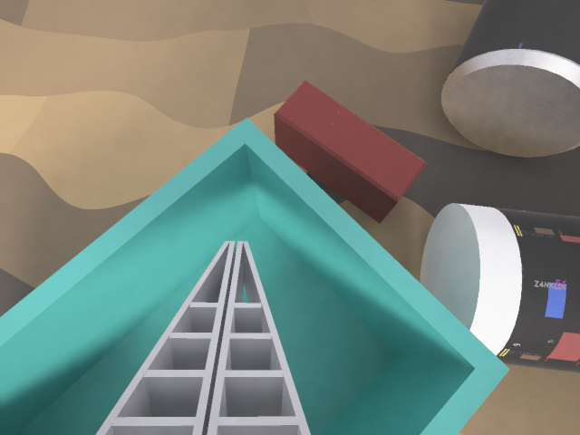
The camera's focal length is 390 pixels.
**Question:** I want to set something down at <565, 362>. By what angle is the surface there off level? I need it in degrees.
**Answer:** 66°

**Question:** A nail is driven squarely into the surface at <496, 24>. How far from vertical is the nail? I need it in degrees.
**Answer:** 53°

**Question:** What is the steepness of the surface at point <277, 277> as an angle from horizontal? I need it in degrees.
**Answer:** 0°

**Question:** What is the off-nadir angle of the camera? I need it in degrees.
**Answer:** 17°

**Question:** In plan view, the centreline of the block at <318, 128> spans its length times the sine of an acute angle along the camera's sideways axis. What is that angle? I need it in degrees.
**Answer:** 54°

